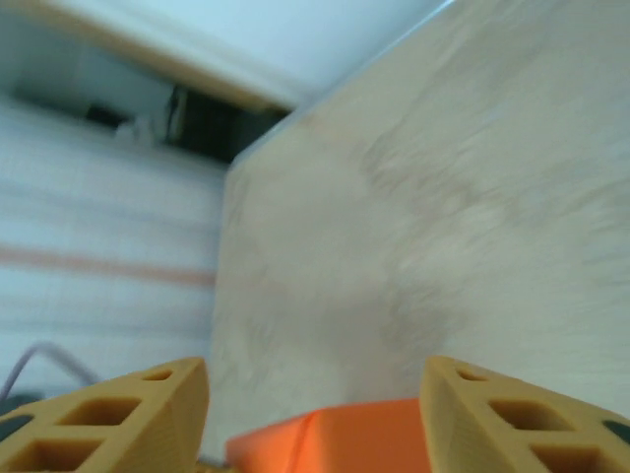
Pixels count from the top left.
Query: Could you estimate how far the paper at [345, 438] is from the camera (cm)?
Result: 25.7 cm
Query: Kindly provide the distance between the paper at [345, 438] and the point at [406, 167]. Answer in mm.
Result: 295 mm
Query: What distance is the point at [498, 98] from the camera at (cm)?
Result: 36.3 cm
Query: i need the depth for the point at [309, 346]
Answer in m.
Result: 0.524 m
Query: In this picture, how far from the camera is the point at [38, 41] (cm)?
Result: 246.1 cm
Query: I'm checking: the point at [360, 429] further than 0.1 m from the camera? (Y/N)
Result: Y
